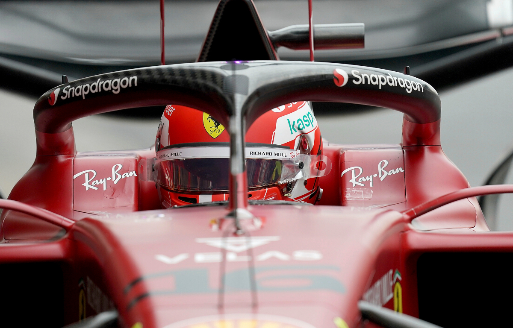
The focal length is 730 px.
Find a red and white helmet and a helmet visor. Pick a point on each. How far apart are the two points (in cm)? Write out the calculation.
Red and white helmet: at (209, 156), depth: about 109.6 cm
Helmet visor: at (217, 167), depth: about 109.6 cm
Gap in the image plane: about 2.0 cm
Depth gap = 109.6 - 109.6 = 0.0 cm
Total distance = sqrt(gap in the image plane^2 + depth gap^2) = sqrt(2.0^2 + 0.0^2) = 2.0 cm
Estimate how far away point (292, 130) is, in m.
1.167
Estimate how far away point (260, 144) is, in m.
1.096
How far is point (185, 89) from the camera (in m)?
0.822
